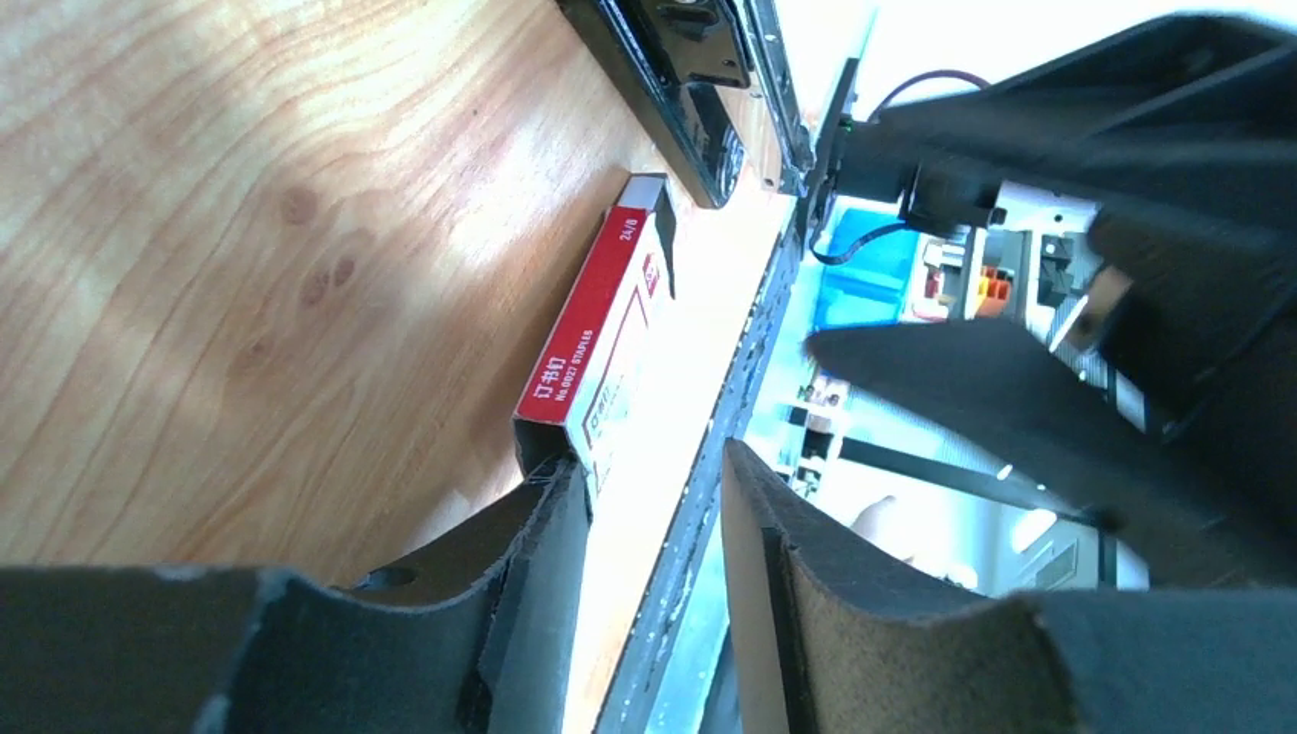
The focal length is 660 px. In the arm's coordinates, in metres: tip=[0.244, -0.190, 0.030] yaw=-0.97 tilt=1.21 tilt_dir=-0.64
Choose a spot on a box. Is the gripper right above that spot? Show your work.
Box: pixel (578, 398)
Spot straight below the gripper: (541, 420)
Error right in the image ≈ -0.013 m (as if seen from straight overhead; perspective puts the point's pixel right of the landing spot)
Error up in the image ≈ 0.020 m
Image right, in the arm's axes = (cos(yaw), sin(yaw)) = (cos(-0.97), sin(-0.97)) = (0.565, -0.825)
Image up, in the arm's axes = (-sin(yaw), cos(yaw)) = (0.825, 0.565)
Move = error right · image right + error up · image up = -0.013 · (0.565, -0.825) + 0.020 · (0.825, 0.565) = (0.009, 0.022) m
Goal = tip + move = (0.244, -0.190) + (0.009, 0.022) = (0.253, -0.168) m
Distance to move = √(0.009² + 0.022²) = 0.024 m
Lined up (within 0.02 m)? 0.024 ≥ 0.02, so no
